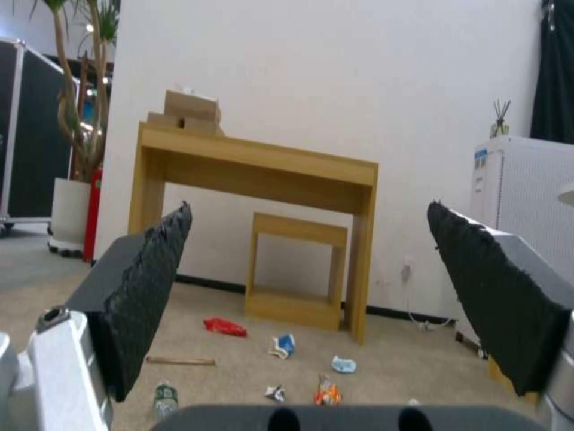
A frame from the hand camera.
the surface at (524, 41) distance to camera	7.6 feet
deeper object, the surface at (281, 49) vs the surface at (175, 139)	the surface at (281, 49)
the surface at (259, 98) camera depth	7.3 feet
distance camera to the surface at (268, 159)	5.3 feet
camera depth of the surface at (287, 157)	5.3 feet
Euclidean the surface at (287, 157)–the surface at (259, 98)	2.6 feet
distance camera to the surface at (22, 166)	8.4 feet
